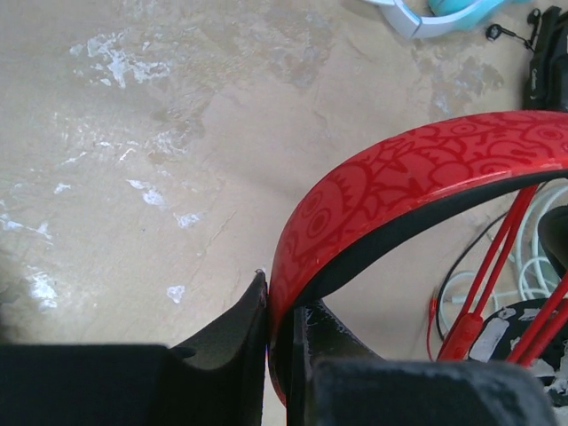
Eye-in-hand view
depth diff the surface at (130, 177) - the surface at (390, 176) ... 10 inches
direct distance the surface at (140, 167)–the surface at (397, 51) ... 11 inches
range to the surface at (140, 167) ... 14 inches
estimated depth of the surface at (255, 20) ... 14 inches
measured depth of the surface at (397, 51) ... 16 inches
